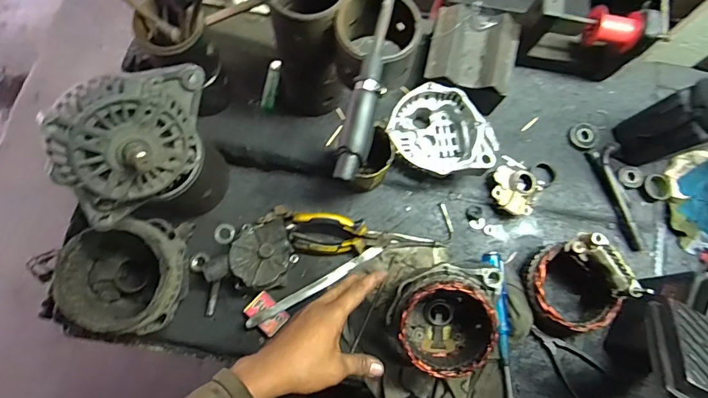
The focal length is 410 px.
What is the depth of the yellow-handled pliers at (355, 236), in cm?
58.4
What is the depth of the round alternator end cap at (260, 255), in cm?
57.3
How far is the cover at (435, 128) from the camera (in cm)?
60.0
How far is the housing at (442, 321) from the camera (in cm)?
51.6
